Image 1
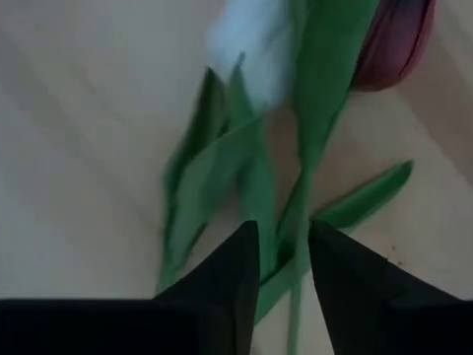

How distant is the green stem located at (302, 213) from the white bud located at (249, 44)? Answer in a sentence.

The segment joining the white bud located at (249, 44) and the green stem located at (302, 213) has a length of 6.7cm.

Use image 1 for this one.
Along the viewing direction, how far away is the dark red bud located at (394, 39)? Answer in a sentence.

The distance from the camera to the dark red bud located at (394, 39) is 9.8cm.

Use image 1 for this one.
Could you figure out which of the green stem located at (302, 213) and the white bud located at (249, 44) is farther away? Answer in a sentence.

Ranking the green stem located at (302, 213) and the white bud located at (249, 44) by depth, the farther comes out as the green stem.

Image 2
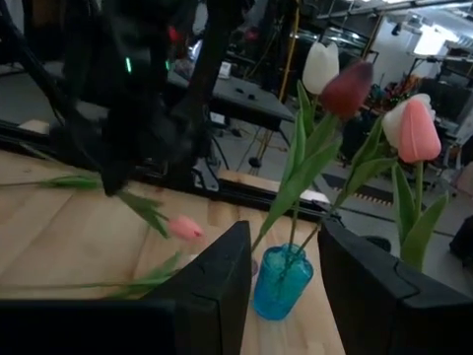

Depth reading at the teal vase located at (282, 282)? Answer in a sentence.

Looking through the camera, the teal vase located at (282, 282) is about 40.2cm away.

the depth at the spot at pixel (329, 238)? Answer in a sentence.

The camera sees the spot at pixel (329, 238) at a depth of 9.4cm.

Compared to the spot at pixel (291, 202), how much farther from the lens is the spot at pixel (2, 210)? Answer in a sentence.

Subtracting the depth of the spot at pixel (291, 202) from that of the spot at pixel (2, 210) gives 20.0cm.

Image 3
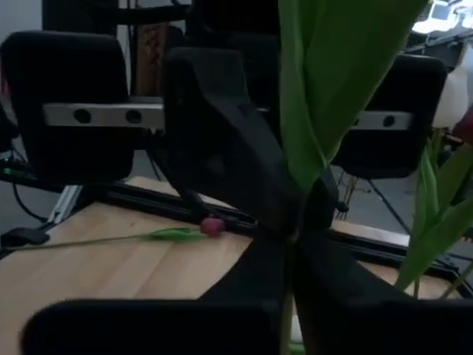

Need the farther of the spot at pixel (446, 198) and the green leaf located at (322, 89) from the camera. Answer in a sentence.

Of the spot at pixel (446, 198) and the green leaf located at (322, 89), the one sitting further away is the spot at pixel (446, 198).

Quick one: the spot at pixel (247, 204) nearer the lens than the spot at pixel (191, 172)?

yes

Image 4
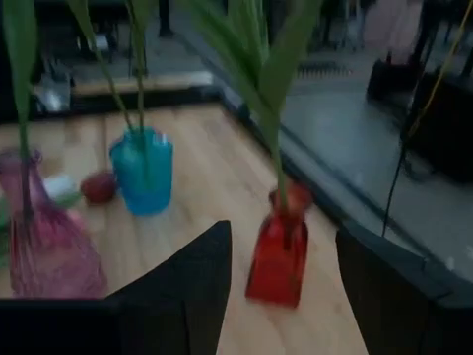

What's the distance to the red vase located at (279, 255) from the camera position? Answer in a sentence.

The depth at the red vase located at (279, 255) is 27.7cm.

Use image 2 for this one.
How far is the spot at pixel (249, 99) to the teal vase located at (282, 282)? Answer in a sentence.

A straight line from the spot at pixel (249, 99) to the teal vase located at (282, 282) would be 74.2cm long.

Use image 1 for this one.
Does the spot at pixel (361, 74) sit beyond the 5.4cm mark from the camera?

yes

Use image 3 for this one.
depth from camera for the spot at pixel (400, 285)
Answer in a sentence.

Measured from the camera, the spot at pixel (400, 285) is 21.7cm away.

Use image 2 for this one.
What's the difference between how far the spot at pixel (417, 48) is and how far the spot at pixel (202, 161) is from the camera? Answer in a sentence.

The spot at pixel (417, 48) is farther from the camera than the spot at pixel (202, 161) by 383.3cm.

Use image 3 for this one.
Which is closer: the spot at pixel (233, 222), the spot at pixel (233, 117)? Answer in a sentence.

Of the spot at pixel (233, 222) and the spot at pixel (233, 117), the one in front from the camera's view is the spot at pixel (233, 117).

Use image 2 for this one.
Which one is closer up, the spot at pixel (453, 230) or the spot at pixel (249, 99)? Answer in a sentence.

The spot at pixel (453, 230) and the spot at pixel (249, 99) differ in depth, and the closer of them is the spot at pixel (249, 99).

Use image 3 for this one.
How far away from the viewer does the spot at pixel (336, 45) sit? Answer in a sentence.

The camera is separated from the spot at pixel (336, 45) by 7.7cm.

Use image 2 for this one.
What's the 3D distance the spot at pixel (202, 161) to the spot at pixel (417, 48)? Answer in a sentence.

distance from the spot at pixel (202, 161) to the spot at pixel (417, 48) is roughly 507.2cm

